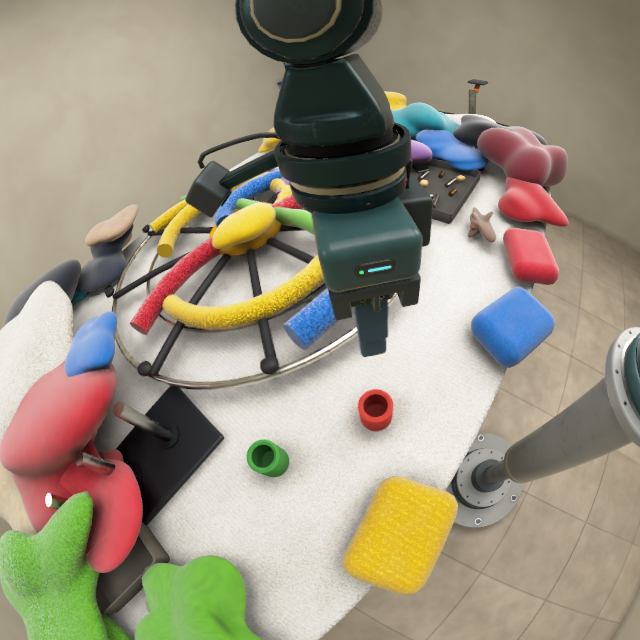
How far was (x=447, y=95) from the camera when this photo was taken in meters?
1.662

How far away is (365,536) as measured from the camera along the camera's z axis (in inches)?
11.73

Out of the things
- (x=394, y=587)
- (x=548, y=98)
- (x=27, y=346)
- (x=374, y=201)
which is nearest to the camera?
(x=374, y=201)

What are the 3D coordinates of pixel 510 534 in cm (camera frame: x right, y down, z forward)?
(72.2, 81.3, 73.9)

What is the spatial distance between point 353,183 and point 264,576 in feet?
1.617

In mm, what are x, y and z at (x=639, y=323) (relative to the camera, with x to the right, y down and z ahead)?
(1956, 21, 1034)

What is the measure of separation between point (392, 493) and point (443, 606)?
3.096ft

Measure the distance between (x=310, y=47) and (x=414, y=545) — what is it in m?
0.444

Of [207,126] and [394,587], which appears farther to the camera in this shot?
[207,126]

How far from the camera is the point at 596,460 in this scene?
2.530ft

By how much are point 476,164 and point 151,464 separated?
119.3cm

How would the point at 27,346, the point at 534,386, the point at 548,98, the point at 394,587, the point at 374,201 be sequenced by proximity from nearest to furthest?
the point at 374,201, the point at 394,587, the point at 27,346, the point at 534,386, the point at 548,98

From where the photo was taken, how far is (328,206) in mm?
131

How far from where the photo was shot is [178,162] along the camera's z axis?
1.513 meters

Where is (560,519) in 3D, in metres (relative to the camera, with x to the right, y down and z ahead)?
(0.957, 0.794, 0.696)

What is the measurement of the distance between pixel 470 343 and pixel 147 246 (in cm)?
107.2

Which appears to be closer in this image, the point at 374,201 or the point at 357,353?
the point at 374,201

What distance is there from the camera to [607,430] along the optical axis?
0.807ft

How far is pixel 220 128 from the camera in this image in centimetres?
160.5

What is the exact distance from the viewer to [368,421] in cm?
39.5

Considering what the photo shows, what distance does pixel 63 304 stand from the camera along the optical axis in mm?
584

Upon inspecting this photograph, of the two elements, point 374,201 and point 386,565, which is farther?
point 386,565

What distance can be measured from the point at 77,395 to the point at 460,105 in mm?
2650
